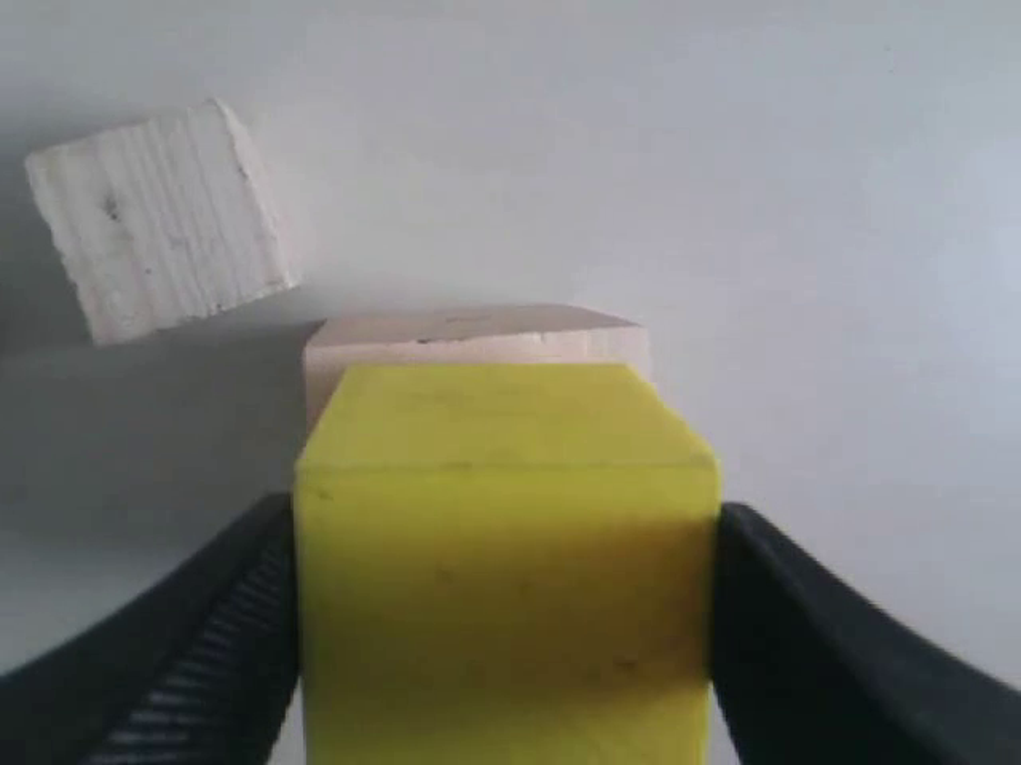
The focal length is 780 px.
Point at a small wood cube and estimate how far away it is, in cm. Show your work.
Position in the image: (157, 206)
Opposite edges: (129, 126), (194, 318)
Size in pixels = sqrt((194 - 129)^2 + (318 - 126)^2) = 203 px
True size ≈ 4.8 cm
Distance from the camera = focal length * true size / size in pixels = 780 * 4.8 / 203 = 18.4 cm
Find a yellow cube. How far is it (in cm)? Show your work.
Position in the image: (504, 518)
Opposite edges: (299, 564), (710, 564)
Size in pixels = 710 - 299 = 411 px
True size ≈ 5.6 cm
Distance from the camera = focal length * true size / size in pixels = 780 * 5.6 / 411 = 10.6 cm
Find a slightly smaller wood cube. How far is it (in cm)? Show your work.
Position in the image: (501, 333)
Opposite edges: (305, 375), (643, 327)
Size in pixels = sqrt((643 - 305)^2 + (375 - 327)^2) = 341 px
True size ≈ 7.7 cm
Distance from the camera = focal length * true size / size in pixels = 780 * 7.7 / 341 = 17.6 cm
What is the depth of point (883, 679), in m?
0.073
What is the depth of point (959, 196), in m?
0.275
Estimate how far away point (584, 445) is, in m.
0.118
